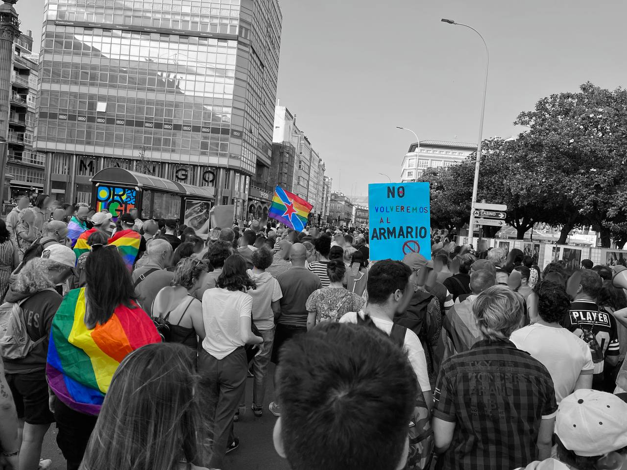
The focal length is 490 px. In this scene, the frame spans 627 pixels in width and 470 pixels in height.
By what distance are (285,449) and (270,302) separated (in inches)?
173

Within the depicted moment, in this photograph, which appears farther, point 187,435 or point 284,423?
point 187,435

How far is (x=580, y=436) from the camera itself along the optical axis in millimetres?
1936

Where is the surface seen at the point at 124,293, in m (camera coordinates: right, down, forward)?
(-1.17, 0.36, 3.04)

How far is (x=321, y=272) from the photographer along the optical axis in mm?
7223

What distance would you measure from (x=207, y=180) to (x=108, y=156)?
446 inches

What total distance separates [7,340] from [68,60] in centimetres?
5996

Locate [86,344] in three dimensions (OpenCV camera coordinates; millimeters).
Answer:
(-1330, 643, 2887)

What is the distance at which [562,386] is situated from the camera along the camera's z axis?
3268mm

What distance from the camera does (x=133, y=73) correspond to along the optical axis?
55.7m

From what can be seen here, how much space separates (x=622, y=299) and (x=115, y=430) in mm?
5584

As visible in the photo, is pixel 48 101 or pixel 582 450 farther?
pixel 48 101

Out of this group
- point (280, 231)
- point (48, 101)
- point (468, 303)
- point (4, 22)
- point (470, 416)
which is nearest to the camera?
point (470, 416)

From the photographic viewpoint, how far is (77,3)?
54844 mm

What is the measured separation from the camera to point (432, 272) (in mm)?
5695

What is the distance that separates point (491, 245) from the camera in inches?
979

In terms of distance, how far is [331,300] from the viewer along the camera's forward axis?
4.82m

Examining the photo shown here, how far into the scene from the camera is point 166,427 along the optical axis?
164 cm

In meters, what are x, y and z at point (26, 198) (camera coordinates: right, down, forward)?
(-5.44, -0.69, 9.30)

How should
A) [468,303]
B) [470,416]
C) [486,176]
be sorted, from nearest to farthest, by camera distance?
[470,416], [468,303], [486,176]

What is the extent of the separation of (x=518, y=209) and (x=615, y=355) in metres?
36.6

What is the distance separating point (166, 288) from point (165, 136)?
2200 inches

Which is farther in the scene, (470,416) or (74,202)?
(74,202)
